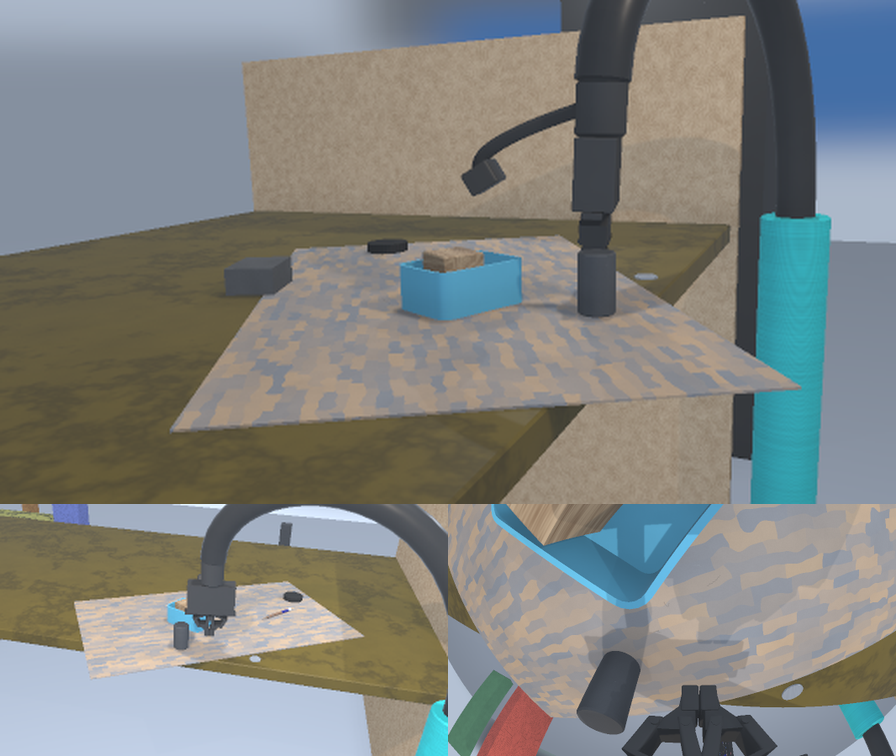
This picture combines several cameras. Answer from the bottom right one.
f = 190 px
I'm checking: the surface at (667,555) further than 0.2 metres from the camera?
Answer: No
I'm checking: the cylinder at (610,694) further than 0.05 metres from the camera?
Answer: Yes
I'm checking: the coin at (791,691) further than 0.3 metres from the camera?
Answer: No
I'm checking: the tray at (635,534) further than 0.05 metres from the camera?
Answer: Yes
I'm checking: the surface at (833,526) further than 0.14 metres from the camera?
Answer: No
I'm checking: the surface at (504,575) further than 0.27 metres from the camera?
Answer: No
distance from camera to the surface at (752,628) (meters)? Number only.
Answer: 0.116
